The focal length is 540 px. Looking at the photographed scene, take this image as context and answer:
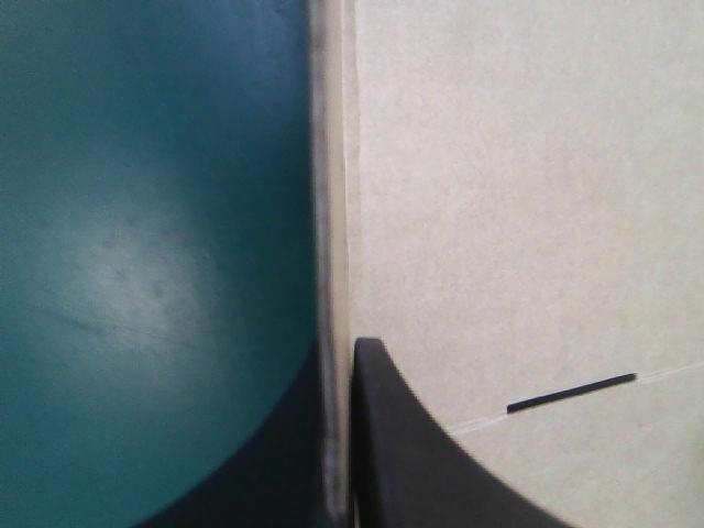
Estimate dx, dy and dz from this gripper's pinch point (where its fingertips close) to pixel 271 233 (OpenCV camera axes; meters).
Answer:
(-0.034, -0.033, 0.109)

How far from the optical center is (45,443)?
0.243m

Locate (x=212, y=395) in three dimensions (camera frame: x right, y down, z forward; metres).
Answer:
(-0.060, 0.070, 0.243)

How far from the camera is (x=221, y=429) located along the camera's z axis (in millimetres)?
246

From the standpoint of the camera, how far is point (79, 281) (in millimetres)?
228

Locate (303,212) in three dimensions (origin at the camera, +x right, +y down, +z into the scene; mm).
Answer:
(-19, -10, 229)

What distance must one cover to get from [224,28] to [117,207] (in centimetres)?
8.4

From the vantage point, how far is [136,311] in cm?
23.2

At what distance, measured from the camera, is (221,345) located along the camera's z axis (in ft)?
0.781

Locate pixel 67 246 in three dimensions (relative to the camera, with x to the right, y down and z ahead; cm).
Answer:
(-11.4, 0.4, 22.4)

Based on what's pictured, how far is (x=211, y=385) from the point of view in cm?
24.1

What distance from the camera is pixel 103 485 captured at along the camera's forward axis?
249 millimetres

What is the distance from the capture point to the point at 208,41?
212 millimetres

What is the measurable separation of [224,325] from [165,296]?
0.091 feet

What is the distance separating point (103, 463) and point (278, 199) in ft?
0.472

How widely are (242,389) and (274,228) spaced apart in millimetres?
75

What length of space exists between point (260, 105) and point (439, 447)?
17.1 cm

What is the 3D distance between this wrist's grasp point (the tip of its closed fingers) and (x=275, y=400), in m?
0.137

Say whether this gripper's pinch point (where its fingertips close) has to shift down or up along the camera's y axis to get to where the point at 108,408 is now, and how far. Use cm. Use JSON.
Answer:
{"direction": "down", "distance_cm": 4.4}

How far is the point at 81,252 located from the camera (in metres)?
0.225

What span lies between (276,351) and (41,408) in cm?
10.5

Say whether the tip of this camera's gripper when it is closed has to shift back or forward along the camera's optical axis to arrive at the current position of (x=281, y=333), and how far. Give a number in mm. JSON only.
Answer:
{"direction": "forward", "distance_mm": 119}
